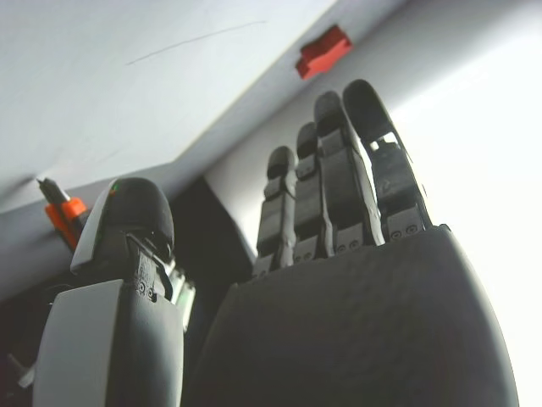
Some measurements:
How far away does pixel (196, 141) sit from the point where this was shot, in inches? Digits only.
15.0
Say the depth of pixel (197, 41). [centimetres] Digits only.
17.2
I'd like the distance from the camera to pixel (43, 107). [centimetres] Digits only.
14.3
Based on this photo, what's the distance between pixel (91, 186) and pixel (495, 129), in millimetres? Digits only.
522
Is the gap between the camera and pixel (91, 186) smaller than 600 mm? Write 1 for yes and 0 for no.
1
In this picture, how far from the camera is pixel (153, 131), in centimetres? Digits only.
26.0
